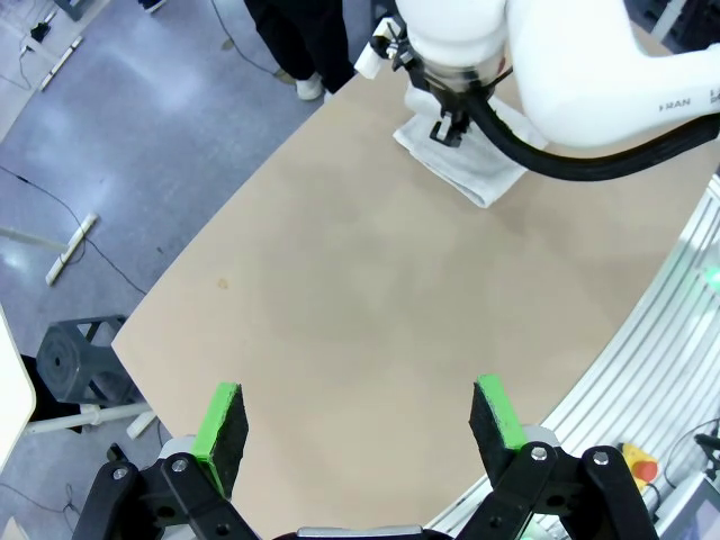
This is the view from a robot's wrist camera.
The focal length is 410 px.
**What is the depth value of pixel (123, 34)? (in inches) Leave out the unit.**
79.1

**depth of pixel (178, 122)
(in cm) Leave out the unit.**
178.8

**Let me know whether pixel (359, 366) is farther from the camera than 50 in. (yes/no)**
No

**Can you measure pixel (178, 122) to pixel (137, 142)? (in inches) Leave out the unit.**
10.3

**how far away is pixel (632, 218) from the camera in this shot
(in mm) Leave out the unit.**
545

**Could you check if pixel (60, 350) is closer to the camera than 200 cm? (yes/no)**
Yes

